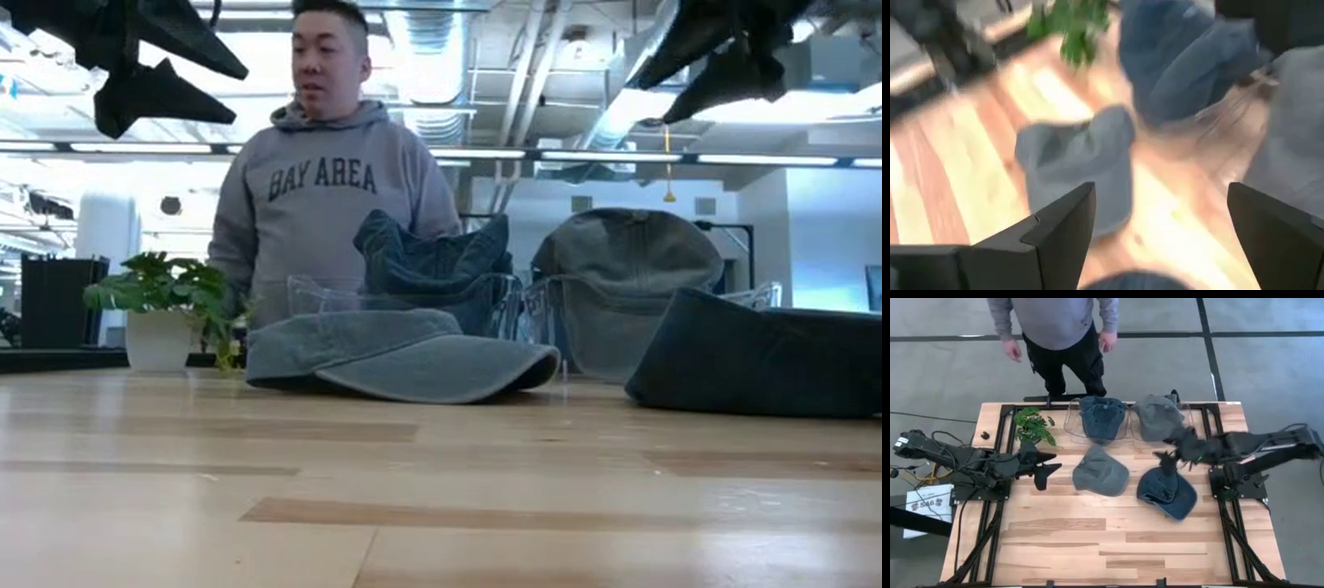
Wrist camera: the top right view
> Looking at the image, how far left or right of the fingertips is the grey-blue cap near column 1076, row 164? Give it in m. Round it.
0.09 m to the left
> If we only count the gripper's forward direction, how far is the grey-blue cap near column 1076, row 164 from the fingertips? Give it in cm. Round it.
22 cm
